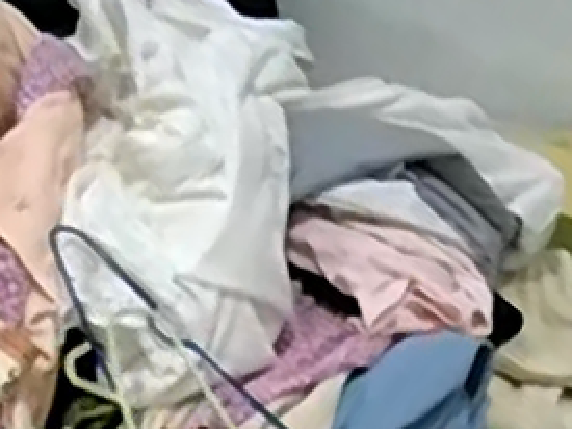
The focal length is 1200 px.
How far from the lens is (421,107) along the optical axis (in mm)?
971

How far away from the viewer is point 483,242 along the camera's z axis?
35.50 inches

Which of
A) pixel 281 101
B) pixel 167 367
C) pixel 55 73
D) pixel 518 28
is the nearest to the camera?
pixel 167 367

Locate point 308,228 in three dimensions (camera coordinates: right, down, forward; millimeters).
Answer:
(17, 10, 891)

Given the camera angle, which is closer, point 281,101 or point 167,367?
point 167,367

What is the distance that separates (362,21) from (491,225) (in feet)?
1.879

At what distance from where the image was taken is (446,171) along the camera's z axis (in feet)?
2.981

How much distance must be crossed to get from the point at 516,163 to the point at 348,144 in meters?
0.156

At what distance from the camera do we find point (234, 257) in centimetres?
74.9

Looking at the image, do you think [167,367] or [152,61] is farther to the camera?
[152,61]

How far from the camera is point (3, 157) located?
790 mm

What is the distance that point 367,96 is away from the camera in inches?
37.35

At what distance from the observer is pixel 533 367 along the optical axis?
2.807ft

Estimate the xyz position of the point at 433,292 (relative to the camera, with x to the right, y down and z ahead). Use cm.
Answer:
(10.5, 5.6, 85.1)

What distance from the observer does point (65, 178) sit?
798 mm

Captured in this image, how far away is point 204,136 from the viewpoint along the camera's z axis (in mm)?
787

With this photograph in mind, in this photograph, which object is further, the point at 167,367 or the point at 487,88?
the point at 487,88

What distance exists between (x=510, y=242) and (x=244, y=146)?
0.266 m

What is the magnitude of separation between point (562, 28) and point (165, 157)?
71.4 cm

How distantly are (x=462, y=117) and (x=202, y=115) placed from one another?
0.276m

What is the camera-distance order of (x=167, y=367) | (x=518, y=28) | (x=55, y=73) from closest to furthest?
(x=167, y=367) < (x=55, y=73) < (x=518, y=28)

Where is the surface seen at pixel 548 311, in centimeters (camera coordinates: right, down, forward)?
(20.9, 7.7, 94.6)

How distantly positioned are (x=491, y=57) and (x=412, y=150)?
544 mm
